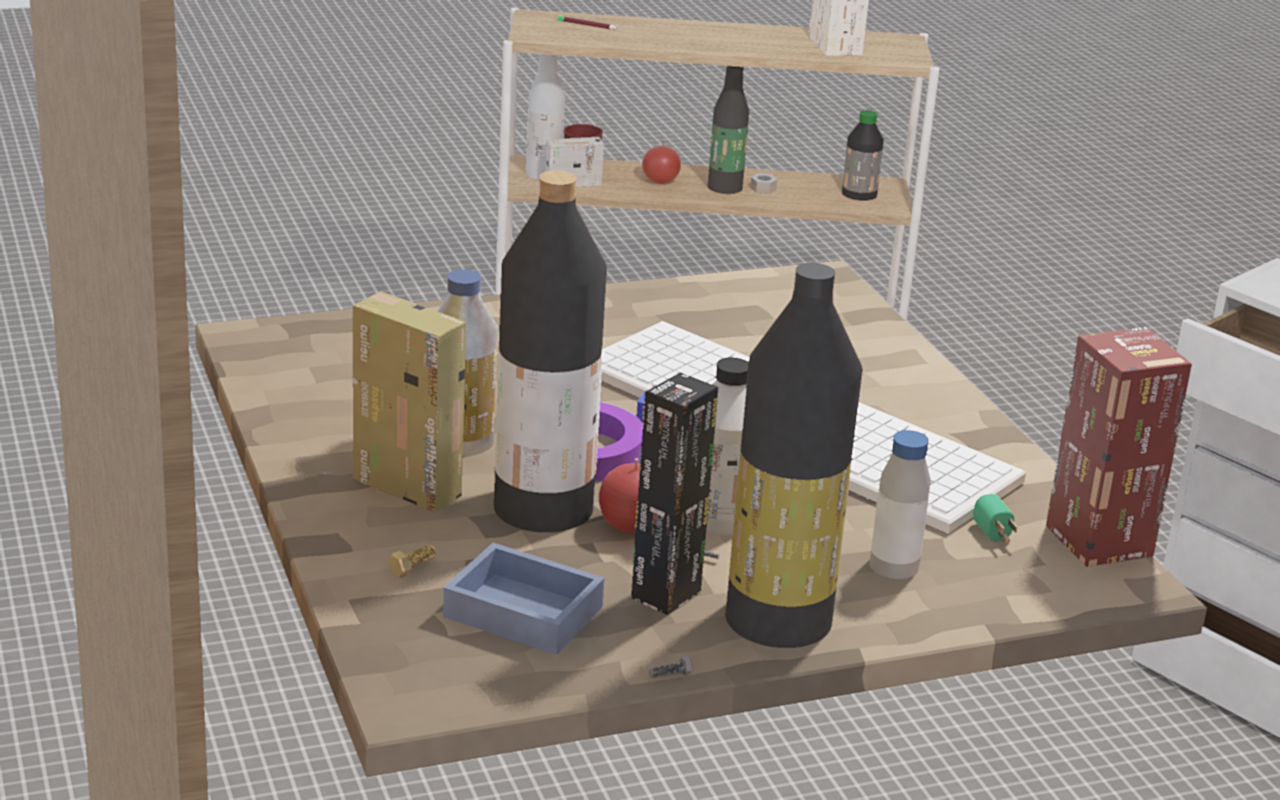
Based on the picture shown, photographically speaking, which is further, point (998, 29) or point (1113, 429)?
point (998, 29)

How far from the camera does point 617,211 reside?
15.946 ft

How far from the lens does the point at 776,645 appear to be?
1714 mm

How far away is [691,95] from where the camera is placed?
557.9 centimetres

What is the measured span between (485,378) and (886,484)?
385mm

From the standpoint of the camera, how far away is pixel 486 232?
15.456ft

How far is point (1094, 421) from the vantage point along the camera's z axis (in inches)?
71.36

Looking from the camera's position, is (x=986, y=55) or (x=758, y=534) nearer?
(x=758, y=534)

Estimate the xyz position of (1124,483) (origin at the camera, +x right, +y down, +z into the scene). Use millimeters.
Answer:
(411, 71, 1822)

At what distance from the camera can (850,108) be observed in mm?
5563

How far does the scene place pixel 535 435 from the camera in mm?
1807

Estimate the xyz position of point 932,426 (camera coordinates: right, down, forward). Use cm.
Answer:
(28.2, 2.6, 206.6)

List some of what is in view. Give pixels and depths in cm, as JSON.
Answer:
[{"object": "box", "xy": [673, 491], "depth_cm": 169.5}]

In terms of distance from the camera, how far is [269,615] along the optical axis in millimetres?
3340

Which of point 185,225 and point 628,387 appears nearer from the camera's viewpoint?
point 628,387

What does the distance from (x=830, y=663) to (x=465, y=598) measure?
0.966 feet

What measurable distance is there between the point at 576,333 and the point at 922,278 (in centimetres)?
294.5

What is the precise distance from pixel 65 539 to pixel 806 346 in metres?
2.19
